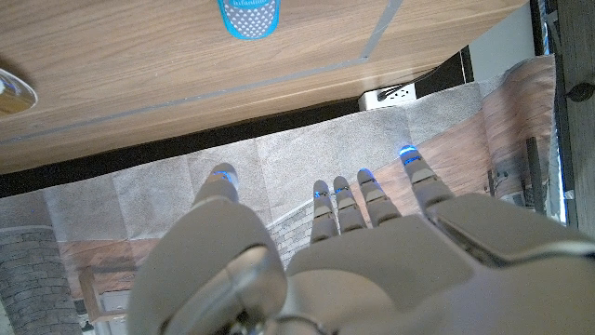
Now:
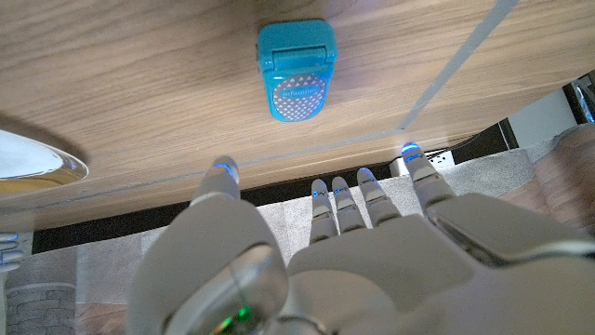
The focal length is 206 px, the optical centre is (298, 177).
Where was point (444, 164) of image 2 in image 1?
[407, 98]
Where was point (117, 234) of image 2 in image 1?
[85, 175]
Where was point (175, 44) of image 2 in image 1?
out of view
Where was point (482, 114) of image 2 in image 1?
[440, 44]
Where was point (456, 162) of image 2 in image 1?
[418, 96]
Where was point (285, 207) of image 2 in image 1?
[258, 142]
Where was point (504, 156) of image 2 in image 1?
[459, 90]
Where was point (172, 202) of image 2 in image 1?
[141, 141]
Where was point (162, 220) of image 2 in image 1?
[132, 160]
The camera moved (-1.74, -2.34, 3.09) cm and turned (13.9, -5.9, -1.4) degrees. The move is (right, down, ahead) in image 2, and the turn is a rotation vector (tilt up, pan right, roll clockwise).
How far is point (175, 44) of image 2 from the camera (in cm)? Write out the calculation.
Same point in image 1: out of view, so can't triangulate
Depth ~ 13.8 cm
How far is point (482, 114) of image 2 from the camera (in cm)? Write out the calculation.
Same point in image 1: (440, 44)
Lens distortion: small, but non-square pixels can throw off triangulation
Depth ~ 35.8 cm
